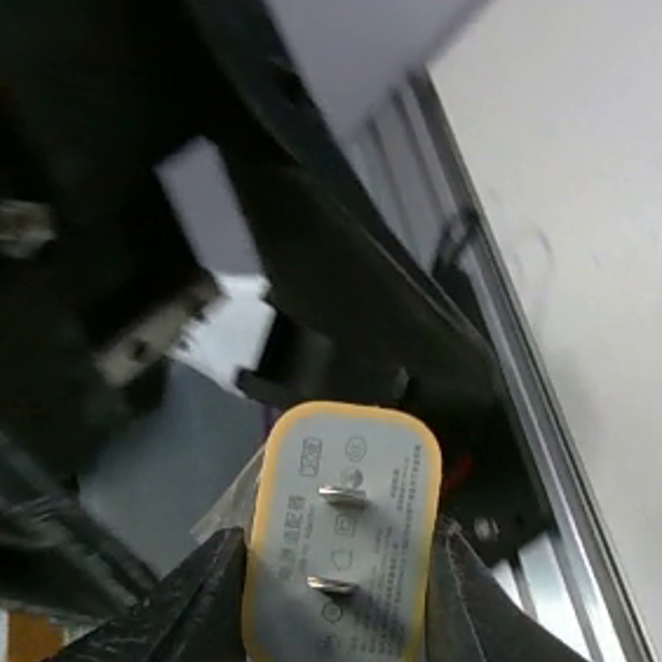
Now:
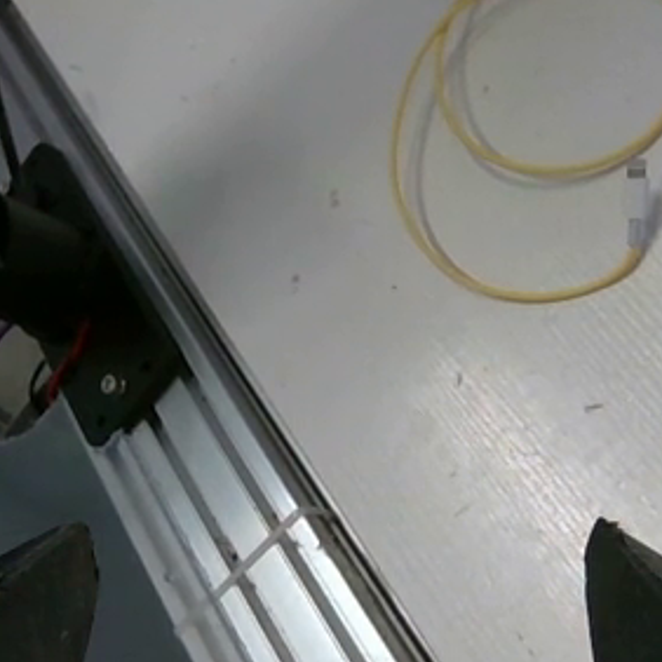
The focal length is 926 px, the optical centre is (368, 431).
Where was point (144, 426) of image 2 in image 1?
[504, 563]
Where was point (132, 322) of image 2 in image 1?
[512, 471]
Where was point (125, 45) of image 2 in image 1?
[545, 186]
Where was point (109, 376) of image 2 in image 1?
[484, 521]
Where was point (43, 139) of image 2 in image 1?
[452, 257]
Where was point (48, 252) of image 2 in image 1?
[449, 396]
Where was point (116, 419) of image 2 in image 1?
[482, 556]
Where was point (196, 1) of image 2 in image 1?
[624, 161]
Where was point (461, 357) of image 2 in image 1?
out of view
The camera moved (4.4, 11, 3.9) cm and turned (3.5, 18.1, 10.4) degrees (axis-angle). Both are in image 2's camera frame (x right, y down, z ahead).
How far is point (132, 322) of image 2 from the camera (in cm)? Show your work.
Same point in image 1: (512, 471)
Lens distortion: small
Corrected for the turn = (512, 471) rotated by (-3.5, -18.1, -10.4) degrees = (229, 528)
Parallax in y = 528 - 322 = 206 px
Pixels from centre = 528 - 431 = 97 px
Depth = (focal length * move down - pixels from centre * move ahead) / parallax = (926 * 11 - 97 * 3.9) / 206 = (10186 - 378.3) / 206 = 9807.7 / 206 = 47.6 cm
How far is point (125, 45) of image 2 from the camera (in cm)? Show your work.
Same point in image 1: (545, 186)
Lens distortion: small
Corrected for the turn = (545, 186) rotated by (-3.5, -18.1, -10.4) degrees = (209, 245)
Parallax in y = 245 - 45 = 200 px
Pixels from centre = 245 - 431 = -186 px
Depth = (focal length * move down - pixels from centre * move ahead) / parallax = (926 * 11 - (-186) * 3.9) / 200 = (10186 - (-725.4)) / 200 = 10911.4 / 200 = 54.6 cm
